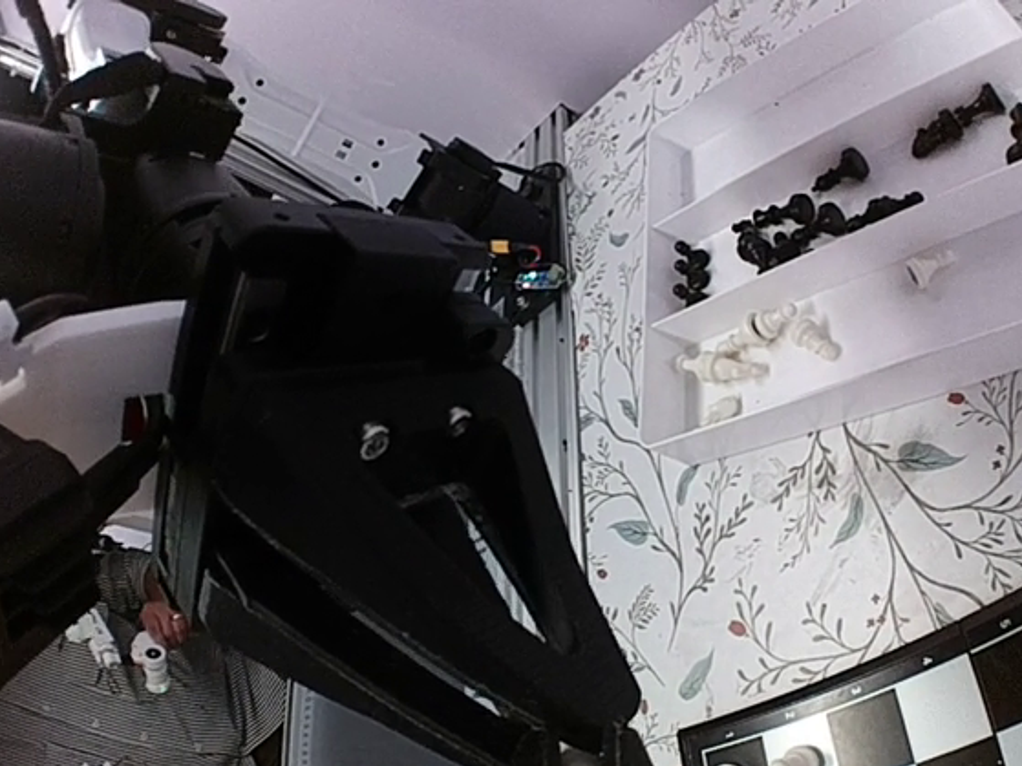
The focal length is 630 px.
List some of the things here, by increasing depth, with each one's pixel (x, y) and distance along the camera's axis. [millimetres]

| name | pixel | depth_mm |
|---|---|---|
| black chess piece | [988, 101] | 244 |
| white chess piece | [922, 267] | 261 |
| black chess piece | [946, 128] | 262 |
| black chess piece | [878, 209] | 282 |
| white chess piece | [805, 333] | 303 |
| black chess piece | [852, 165] | 304 |
| black chess piece | [830, 220] | 306 |
| black chess piece | [799, 209] | 323 |
| white chess piece | [759, 328] | 323 |
| white chess piece | [728, 408] | 332 |
| black chess piece | [754, 249] | 339 |
| white chess piece | [710, 368] | 339 |

